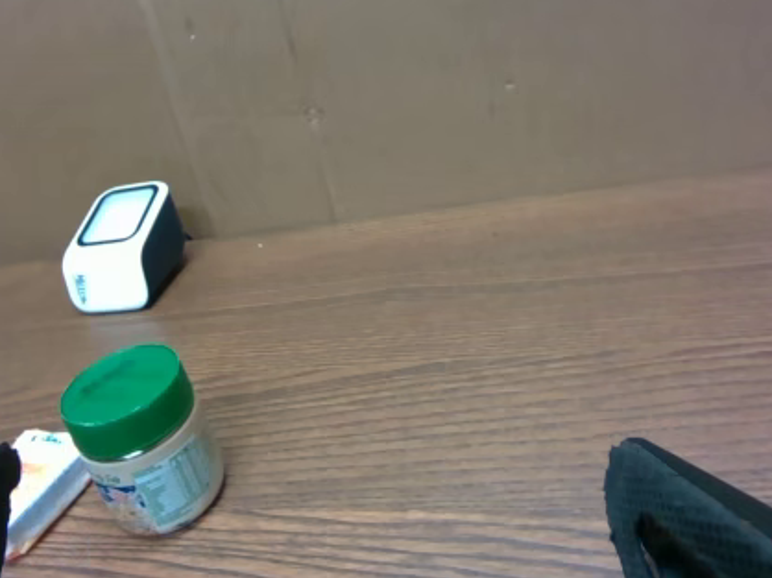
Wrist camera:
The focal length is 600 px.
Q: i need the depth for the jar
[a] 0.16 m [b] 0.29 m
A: b
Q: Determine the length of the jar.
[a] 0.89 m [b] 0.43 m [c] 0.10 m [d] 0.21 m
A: c
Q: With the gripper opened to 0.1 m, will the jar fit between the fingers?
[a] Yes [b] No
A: a
